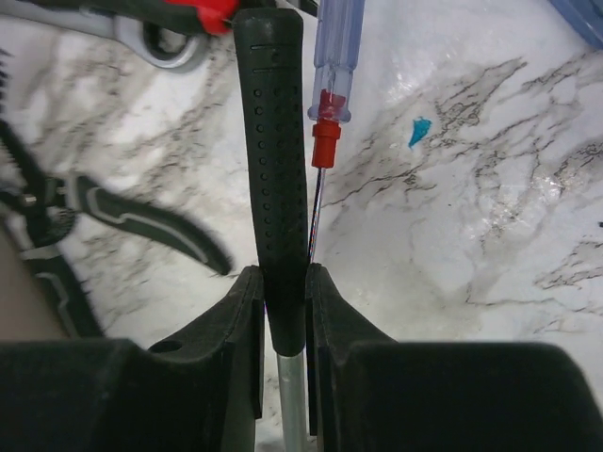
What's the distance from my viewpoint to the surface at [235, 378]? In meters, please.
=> around 0.065 meters
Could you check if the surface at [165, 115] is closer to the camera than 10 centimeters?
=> no
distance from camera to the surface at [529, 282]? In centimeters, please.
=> around 17.2 centimeters
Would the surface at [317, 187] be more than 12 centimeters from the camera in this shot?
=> yes
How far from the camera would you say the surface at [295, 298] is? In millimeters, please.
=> around 141 millimeters
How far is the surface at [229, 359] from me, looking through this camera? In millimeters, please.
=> around 64 millimeters
